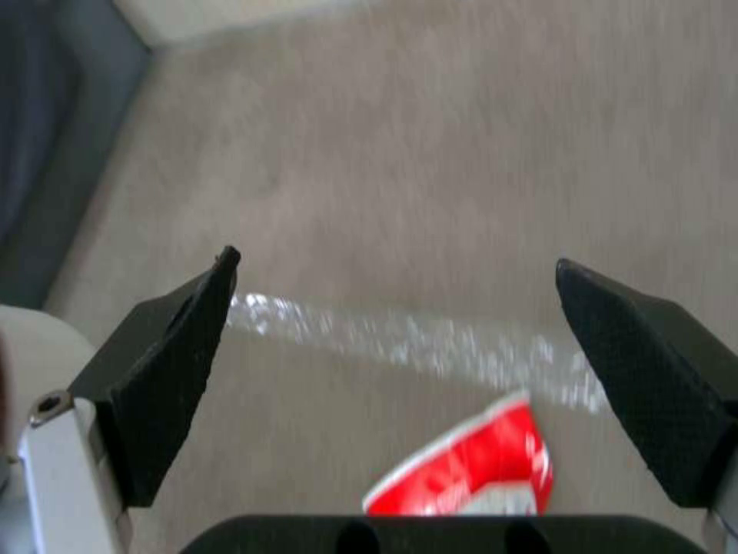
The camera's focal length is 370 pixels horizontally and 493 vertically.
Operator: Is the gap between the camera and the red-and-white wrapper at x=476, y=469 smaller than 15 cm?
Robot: No
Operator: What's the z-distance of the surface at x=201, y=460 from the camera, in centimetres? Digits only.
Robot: 42.8
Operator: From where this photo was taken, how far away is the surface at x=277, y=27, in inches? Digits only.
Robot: 26.1
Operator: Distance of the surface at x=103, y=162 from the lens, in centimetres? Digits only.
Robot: 73.1
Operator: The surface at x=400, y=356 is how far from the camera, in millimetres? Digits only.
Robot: 384
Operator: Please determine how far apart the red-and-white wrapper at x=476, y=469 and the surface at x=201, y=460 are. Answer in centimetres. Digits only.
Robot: 30.9
